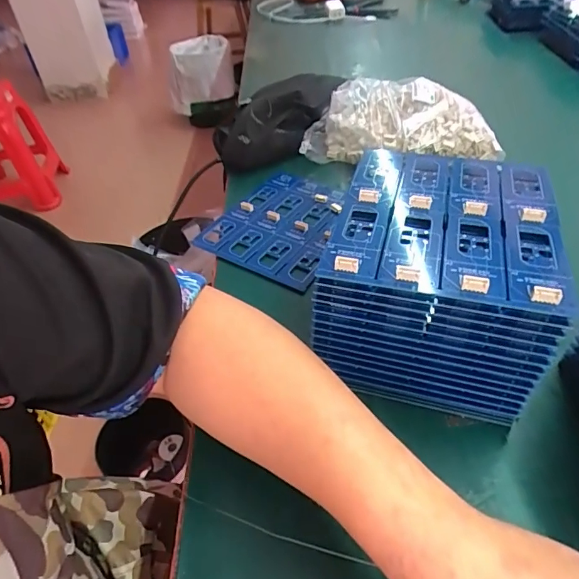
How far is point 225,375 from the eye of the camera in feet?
0.96

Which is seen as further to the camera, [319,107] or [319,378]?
[319,107]

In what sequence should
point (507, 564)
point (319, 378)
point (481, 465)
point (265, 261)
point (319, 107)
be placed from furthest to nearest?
point (319, 107), point (265, 261), point (481, 465), point (319, 378), point (507, 564)

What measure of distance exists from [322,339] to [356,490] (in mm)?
144

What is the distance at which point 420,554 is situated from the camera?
0.663 ft

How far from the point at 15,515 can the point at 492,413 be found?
32.0 cm

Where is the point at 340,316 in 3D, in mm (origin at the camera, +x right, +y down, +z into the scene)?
(37, 20, 332)

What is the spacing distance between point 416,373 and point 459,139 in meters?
0.37

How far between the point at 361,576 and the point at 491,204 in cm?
28.1

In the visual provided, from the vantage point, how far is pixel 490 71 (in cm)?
106.7

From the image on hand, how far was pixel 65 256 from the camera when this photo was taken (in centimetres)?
26.3

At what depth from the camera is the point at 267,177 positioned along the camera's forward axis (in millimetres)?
648

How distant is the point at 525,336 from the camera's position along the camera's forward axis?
0.29m

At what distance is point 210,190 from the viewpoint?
4.038ft

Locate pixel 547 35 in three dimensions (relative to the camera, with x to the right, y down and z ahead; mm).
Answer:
(506, -498, 888)

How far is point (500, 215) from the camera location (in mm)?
348

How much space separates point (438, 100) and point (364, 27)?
33.10 inches

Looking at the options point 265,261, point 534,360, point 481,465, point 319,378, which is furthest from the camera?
point 265,261

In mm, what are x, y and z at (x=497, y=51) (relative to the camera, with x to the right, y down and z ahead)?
(464, -530, 1009)

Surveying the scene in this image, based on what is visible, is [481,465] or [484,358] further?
[481,465]

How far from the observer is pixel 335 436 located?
0.24 meters

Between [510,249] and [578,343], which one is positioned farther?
[578,343]

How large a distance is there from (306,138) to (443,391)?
440 mm
